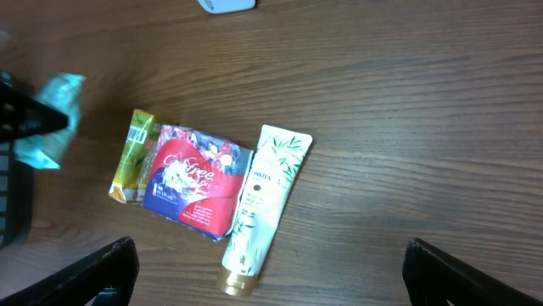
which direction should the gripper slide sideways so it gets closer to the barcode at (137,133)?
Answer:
left
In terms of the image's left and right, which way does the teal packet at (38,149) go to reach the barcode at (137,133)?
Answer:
right
